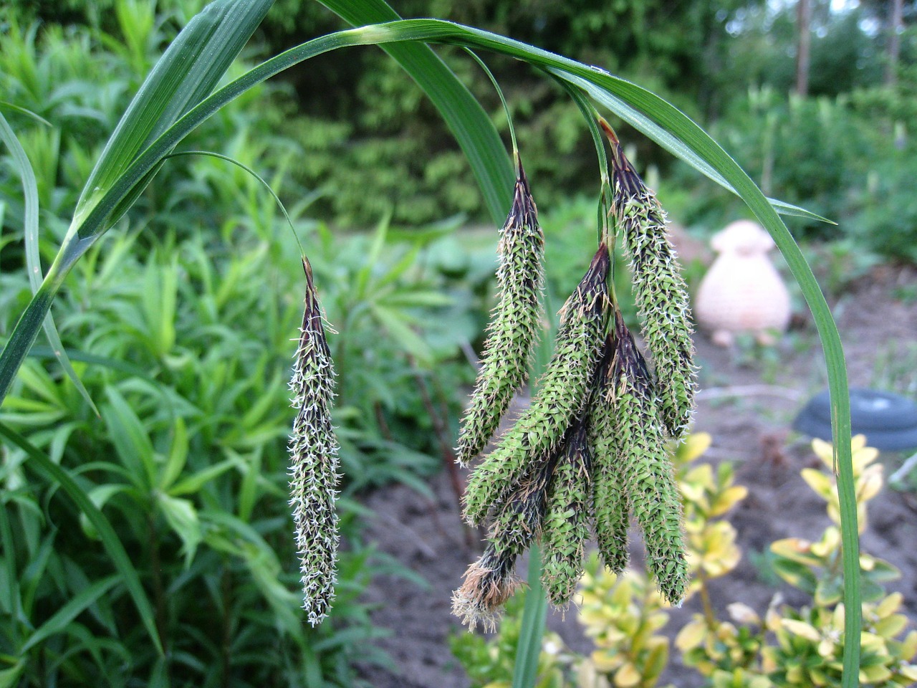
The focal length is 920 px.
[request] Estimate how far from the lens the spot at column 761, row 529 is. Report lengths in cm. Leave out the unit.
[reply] 105.5
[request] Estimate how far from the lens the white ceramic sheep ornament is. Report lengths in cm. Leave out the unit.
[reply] 165.1
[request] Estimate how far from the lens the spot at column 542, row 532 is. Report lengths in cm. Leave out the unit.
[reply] 41.0
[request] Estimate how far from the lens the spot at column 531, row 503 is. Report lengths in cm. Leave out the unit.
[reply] 40.7
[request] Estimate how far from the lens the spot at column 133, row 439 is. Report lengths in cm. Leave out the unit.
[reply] 64.4
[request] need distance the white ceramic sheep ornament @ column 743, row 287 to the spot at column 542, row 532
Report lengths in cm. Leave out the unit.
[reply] 134.2
